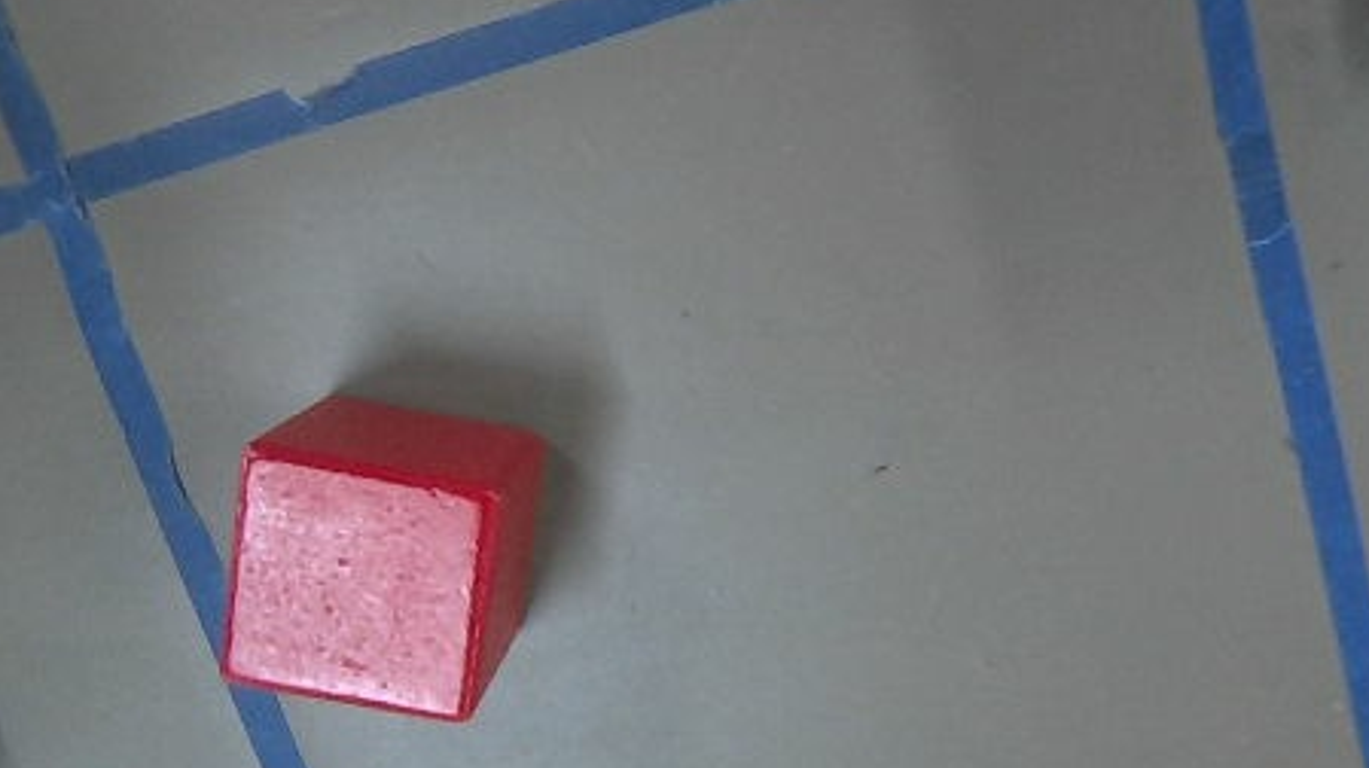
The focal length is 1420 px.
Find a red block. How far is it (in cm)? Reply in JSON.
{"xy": [382, 571], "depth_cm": 26.9}
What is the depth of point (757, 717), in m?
0.33
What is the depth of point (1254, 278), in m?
0.30
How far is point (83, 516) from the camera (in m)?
0.32
